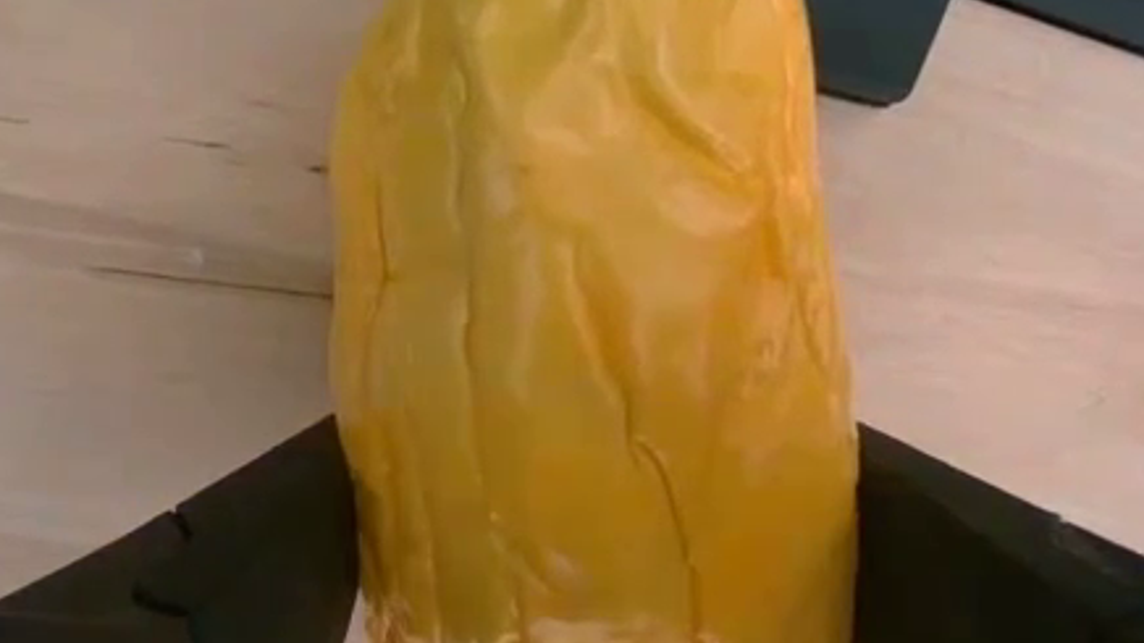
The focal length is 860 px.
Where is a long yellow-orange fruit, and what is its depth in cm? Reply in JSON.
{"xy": [591, 381], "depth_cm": 7.6}
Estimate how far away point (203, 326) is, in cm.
10.9
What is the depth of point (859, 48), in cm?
11.1
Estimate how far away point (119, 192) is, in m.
0.103
